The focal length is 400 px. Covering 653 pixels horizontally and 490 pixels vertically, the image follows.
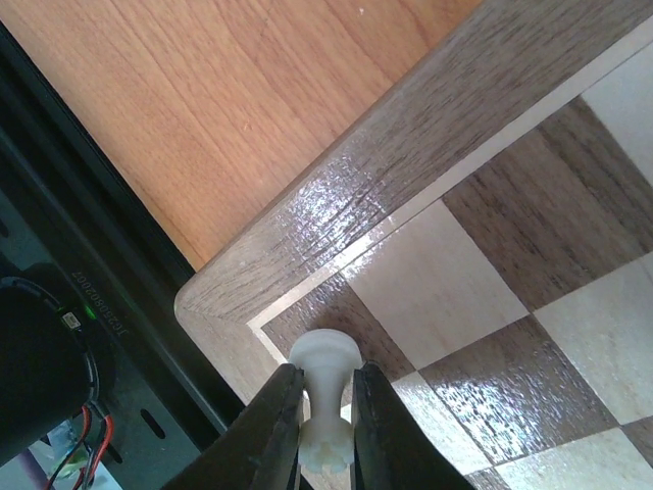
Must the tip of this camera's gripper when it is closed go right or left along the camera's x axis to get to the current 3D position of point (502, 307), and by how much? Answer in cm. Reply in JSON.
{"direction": "right", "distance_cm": 3.6}

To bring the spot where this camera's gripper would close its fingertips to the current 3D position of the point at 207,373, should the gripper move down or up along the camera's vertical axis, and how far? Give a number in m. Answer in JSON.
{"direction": "down", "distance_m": 0.022}

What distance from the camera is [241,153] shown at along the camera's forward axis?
4.86 inches

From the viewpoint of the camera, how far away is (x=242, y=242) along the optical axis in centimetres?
10.3

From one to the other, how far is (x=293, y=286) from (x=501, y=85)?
0.209 ft

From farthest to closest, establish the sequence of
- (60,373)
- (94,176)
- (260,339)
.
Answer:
(94,176) → (60,373) → (260,339)

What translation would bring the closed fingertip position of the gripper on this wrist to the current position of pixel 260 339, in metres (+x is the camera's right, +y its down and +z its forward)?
(-0.019, -0.007, 0.016)

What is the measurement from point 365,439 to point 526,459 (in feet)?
0.17

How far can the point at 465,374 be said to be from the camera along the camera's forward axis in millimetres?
92

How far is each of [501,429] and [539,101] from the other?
7.2 cm

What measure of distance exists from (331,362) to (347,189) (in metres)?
0.04

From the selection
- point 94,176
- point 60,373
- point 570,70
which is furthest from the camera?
point 94,176

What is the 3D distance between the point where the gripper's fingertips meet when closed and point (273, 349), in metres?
0.02

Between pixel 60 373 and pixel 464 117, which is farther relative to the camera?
pixel 60 373

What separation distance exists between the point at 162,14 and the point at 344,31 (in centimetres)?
5.8

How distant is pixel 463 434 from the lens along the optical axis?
3.82 inches

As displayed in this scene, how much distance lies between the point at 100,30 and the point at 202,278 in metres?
0.09

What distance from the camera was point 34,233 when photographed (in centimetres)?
16.3

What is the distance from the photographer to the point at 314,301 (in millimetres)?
101

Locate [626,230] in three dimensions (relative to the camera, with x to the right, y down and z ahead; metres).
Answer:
(0.054, -0.003, 0.072)

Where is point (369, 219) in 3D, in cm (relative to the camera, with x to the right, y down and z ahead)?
(0.9, -0.5, 8.9)

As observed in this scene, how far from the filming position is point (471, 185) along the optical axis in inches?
3.11

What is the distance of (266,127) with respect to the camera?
0.387 ft

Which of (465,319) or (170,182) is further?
(170,182)

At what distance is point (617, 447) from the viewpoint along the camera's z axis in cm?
8.4

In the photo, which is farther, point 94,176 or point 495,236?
point 94,176

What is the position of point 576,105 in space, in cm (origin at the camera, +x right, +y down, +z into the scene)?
(4.3, -2.4, 6.9)
